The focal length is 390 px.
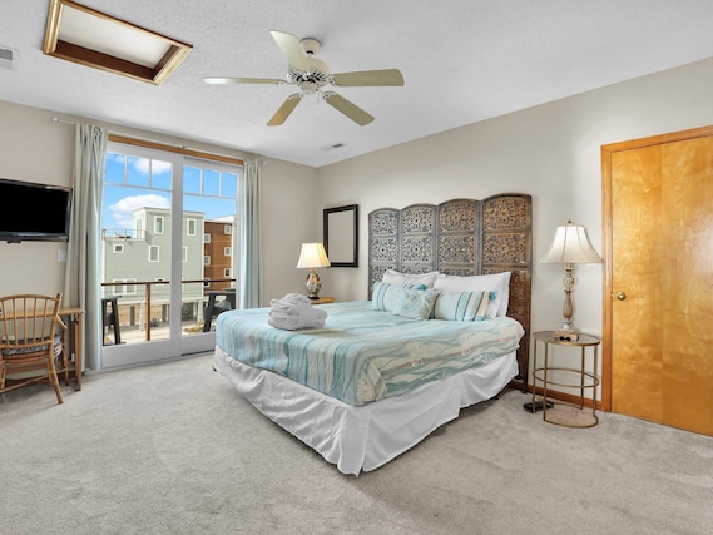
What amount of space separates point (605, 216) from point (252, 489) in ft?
10.9

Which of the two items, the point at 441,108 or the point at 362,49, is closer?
the point at 362,49

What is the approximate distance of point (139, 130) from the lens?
4.49 metres

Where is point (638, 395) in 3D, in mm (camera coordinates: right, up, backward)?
(2255, -1022, -3103)

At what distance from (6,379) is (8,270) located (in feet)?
3.46

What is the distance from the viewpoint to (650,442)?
8.77 ft

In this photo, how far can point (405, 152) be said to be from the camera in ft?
16.1

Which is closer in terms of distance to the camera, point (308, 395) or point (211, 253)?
point (308, 395)

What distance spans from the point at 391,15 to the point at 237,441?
2934 millimetres

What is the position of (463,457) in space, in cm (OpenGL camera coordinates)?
(67, -120, -245)

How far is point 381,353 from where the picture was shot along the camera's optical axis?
7.77 ft

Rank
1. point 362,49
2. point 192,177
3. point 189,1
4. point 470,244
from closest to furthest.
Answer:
1. point 189,1
2. point 362,49
3. point 470,244
4. point 192,177

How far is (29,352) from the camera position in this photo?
3.22 meters

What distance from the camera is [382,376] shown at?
91.1 inches

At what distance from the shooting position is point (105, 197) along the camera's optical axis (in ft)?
14.3

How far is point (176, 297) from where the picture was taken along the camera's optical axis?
4.84m

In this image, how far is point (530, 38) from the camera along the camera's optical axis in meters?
2.58

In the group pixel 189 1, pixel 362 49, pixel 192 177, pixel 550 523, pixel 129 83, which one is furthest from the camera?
pixel 192 177

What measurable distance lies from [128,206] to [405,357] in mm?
3827

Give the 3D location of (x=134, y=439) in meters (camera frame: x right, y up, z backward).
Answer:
(-1.55, -1.20, -2.71)

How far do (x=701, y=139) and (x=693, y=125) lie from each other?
0.12m

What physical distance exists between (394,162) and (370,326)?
2671mm

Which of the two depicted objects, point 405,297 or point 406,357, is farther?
point 405,297
